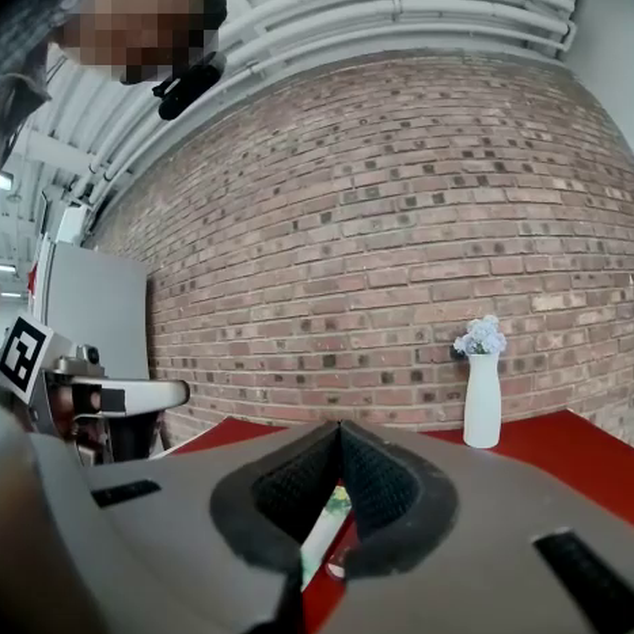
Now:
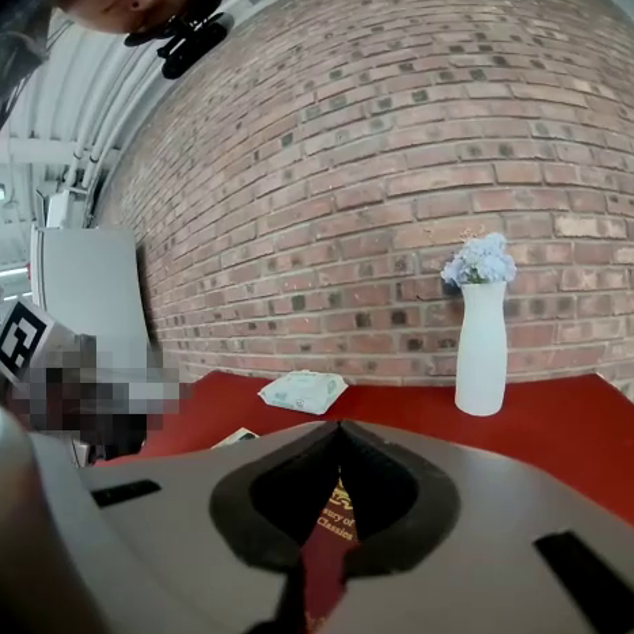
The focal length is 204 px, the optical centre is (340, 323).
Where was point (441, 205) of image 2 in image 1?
[451, 291]
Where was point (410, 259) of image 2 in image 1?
[427, 331]
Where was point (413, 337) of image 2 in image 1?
[428, 391]
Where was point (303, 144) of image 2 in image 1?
[341, 225]
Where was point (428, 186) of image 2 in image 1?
[441, 276]
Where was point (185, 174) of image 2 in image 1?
[213, 222]
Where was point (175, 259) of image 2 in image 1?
[193, 303]
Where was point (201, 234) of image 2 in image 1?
[229, 284]
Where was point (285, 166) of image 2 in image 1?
[324, 241]
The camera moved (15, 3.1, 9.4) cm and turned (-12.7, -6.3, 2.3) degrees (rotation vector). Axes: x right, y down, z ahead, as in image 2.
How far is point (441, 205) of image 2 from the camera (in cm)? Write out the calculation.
In image 1: (451, 291)
Lens distortion: too large to triangulate
Estimated depth ≈ 36.6 cm
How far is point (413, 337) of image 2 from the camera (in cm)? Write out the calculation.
In image 1: (428, 391)
Lens distortion: too large to triangulate
Estimated depth ≈ 44.8 cm
